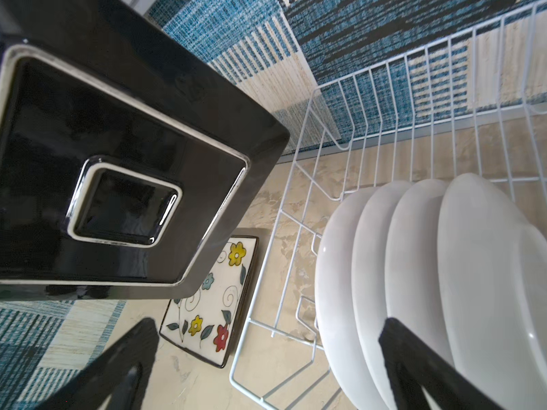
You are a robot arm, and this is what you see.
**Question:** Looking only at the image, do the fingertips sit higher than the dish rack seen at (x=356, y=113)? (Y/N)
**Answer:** N

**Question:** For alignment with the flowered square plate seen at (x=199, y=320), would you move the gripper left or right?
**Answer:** left

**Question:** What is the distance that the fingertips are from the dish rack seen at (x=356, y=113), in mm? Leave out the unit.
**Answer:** 449

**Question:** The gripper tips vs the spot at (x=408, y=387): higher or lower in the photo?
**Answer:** higher

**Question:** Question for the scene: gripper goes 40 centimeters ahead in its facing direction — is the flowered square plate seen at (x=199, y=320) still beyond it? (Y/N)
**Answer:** N

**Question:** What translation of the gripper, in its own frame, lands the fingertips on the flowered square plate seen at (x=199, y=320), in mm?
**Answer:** left 141 / down 308 / forward 246

